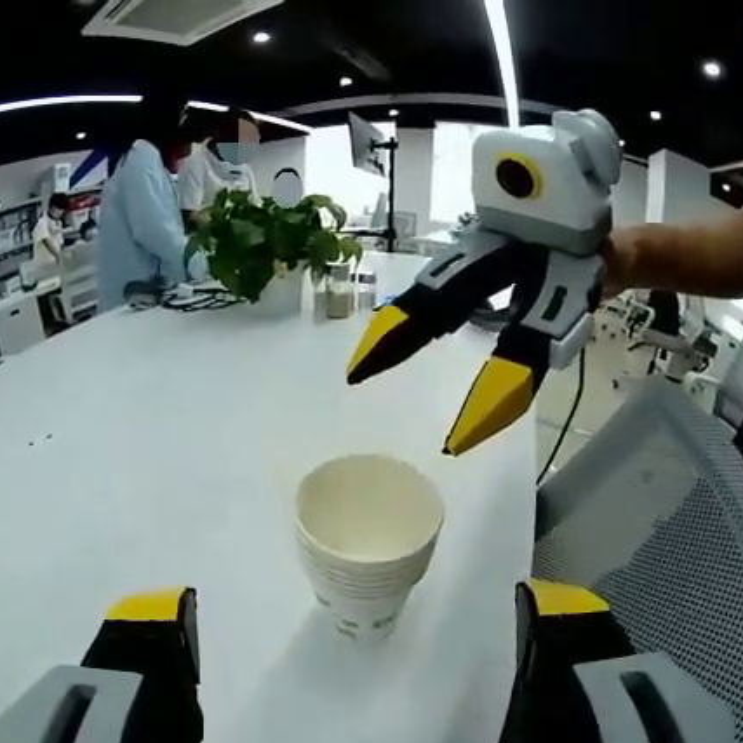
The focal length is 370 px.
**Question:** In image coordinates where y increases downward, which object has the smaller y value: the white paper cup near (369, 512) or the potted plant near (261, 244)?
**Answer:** The potted plant

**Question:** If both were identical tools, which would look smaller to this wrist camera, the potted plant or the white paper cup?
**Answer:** The potted plant

